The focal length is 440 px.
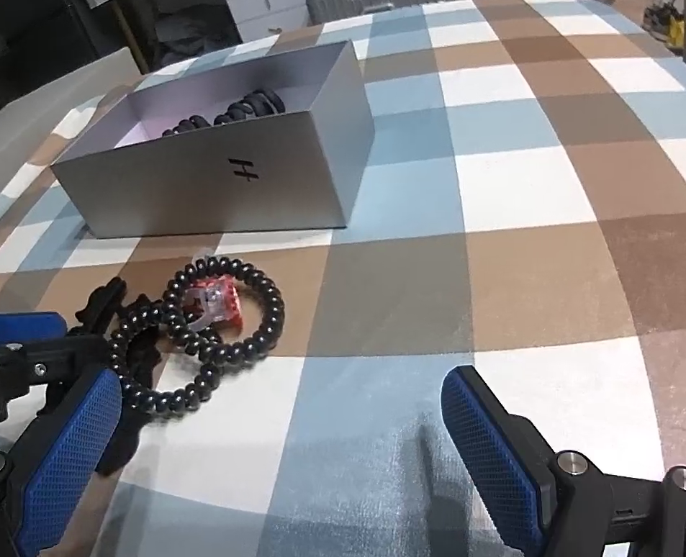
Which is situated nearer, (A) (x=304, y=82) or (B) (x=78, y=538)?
(B) (x=78, y=538)

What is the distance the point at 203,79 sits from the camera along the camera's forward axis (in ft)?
0.87

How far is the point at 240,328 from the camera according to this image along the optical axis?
18.1cm

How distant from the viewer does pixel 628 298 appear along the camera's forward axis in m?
0.15

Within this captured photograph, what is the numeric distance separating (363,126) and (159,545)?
228 mm

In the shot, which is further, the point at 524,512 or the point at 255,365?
the point at 255,365

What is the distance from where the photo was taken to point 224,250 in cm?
22.6

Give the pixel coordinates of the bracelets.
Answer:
(228, 314)

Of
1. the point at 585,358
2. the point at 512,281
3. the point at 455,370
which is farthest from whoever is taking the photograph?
the point at 512,281

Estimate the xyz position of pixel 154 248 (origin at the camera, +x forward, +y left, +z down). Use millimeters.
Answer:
(244, 110, -17)

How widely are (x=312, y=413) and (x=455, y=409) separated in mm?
59

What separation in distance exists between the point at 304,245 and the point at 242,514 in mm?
127

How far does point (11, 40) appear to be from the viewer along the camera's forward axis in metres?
1.51

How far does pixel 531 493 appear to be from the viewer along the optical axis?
7.0 cm

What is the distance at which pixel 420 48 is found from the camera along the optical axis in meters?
0.36

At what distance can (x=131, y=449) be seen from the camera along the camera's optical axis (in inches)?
5.91

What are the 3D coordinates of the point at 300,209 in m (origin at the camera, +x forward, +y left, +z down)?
(0.210, 0.020, -0.033)

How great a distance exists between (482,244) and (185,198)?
15.1 cm
